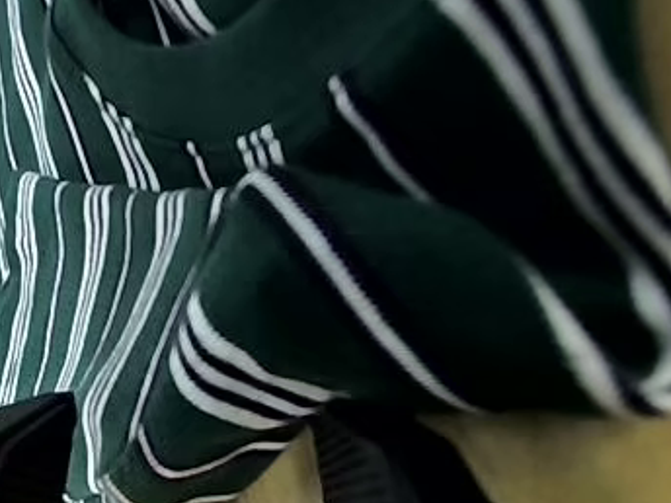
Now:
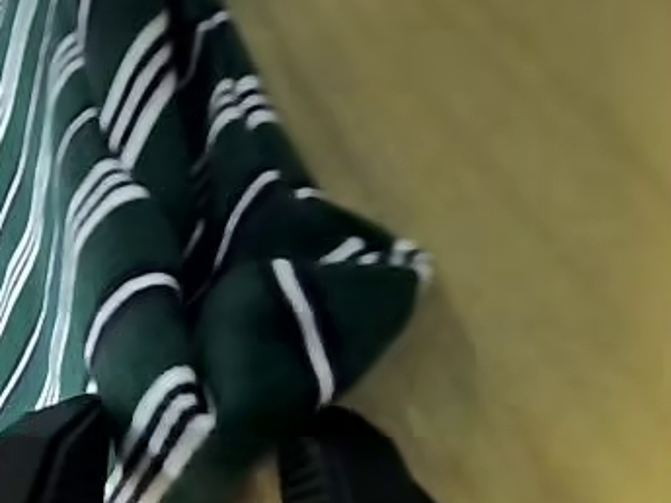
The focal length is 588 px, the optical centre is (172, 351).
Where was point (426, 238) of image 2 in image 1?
moved
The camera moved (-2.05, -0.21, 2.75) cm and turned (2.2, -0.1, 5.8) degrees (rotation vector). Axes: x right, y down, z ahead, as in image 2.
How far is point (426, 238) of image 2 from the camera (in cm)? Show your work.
Match in image 1: it moved, so can't triangulate
Depth by eye ≈ 8.3 cm
